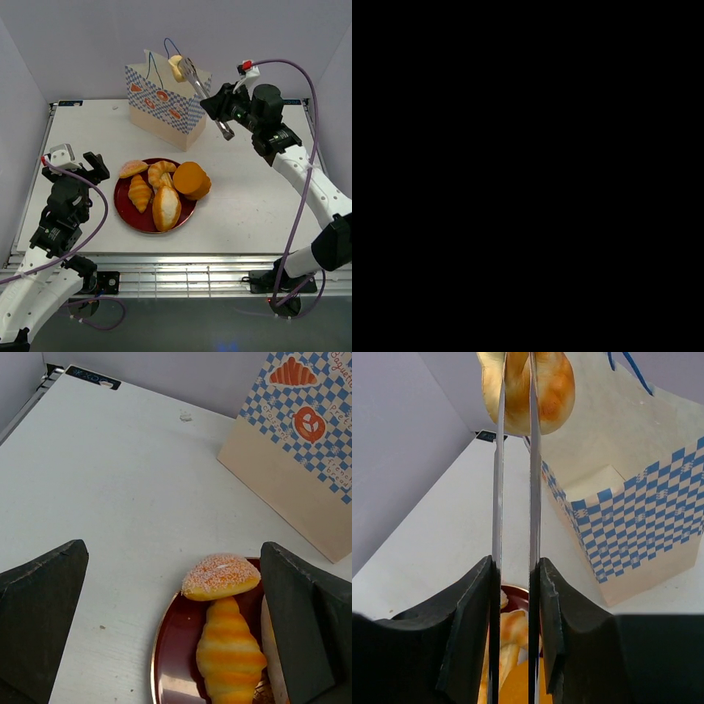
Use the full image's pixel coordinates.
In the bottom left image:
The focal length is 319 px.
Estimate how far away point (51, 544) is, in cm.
43.2
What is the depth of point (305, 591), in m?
0.096
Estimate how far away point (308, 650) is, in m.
0.094
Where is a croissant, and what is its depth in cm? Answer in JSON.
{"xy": [230, 651], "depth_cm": 35.5}
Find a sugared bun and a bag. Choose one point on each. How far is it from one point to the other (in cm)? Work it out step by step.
Sugared bun: at (220, 576), depth: about 37.8 cm
Bag: at (343, 437), depth: about 41.6 cm
Difference in the image plane: about 24.2 cm
Depth difference = 41.6 - 37.8 = 3.8 cm
Total distance = sqrt(difference in the image plane^2 + depth difference^2) = sqrt(24.2^2 + 3.8^2) = 24.5 cm
